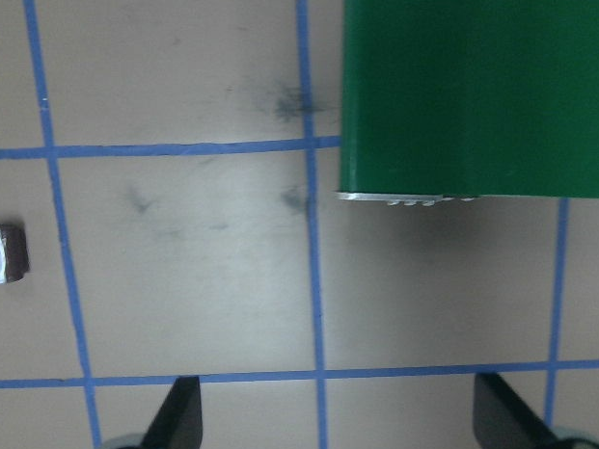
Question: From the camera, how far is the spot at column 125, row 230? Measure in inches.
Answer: 16.7 inches

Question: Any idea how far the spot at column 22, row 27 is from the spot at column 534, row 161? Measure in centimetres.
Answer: 44.3 centimetres

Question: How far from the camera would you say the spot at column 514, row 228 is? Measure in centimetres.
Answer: 42.3 centimetres

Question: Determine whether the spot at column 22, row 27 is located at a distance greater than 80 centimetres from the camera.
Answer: no

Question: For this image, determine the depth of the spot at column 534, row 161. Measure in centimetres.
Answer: 33.8 centimetres

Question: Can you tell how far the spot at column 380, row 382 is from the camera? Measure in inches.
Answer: 17.9 inches

